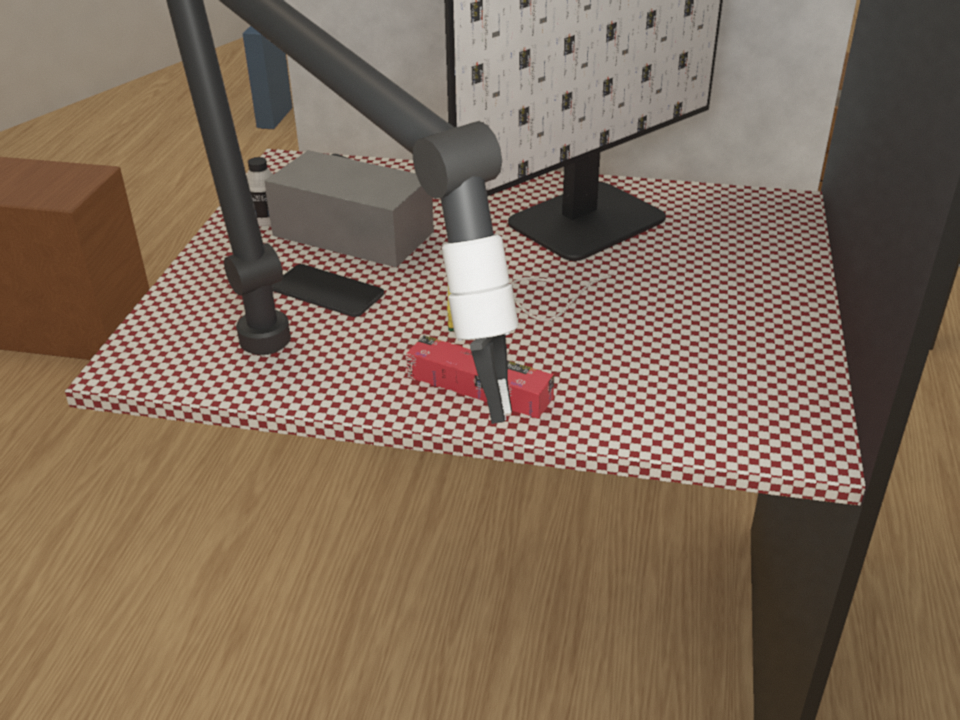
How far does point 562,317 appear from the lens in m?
1.450

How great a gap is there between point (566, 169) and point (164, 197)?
2.290 metres

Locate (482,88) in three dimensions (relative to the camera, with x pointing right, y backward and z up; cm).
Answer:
(0.3, -138.8, 36.6)

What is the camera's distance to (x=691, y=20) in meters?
1.595

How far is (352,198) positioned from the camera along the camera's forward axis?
1.533 m

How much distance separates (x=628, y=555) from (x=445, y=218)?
1.452m

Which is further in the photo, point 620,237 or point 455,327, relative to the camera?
point 620,237

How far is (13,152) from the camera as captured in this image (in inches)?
151.06

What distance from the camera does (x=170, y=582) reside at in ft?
7.060

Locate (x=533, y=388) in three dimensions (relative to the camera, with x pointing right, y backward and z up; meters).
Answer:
(0.065, -1.257, -0.035)

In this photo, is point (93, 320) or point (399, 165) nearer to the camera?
point (399, 165)

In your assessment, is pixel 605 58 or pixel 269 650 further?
pixel 269 650

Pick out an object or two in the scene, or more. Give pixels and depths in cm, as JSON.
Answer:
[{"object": "box", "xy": [463, 378], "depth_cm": 129.5}]

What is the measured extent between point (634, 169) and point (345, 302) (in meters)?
0.764

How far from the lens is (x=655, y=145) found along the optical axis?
1.946 m

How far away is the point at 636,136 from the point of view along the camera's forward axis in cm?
164.2

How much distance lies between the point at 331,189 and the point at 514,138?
0.294 metres

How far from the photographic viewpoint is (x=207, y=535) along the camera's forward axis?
7.410ft
